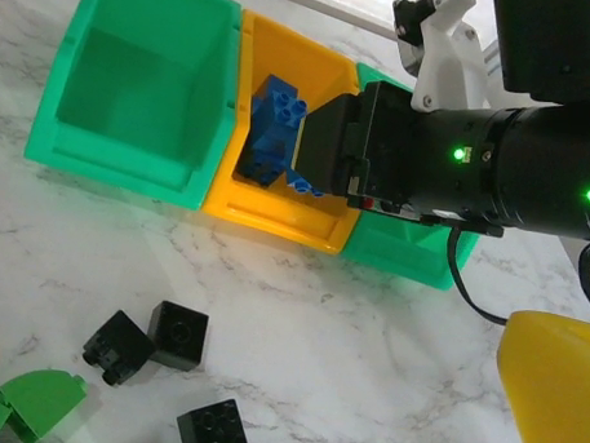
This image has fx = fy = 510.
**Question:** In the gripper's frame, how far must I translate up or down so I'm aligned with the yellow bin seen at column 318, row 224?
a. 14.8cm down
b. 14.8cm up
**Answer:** a

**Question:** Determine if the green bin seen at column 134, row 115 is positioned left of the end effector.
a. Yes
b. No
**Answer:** a

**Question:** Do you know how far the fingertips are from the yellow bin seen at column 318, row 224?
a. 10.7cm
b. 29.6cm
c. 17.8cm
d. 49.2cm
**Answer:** b

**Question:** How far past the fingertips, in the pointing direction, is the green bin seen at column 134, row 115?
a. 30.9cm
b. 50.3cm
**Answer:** a

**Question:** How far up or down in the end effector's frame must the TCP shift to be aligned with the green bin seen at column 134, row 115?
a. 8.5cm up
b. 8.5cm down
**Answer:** b

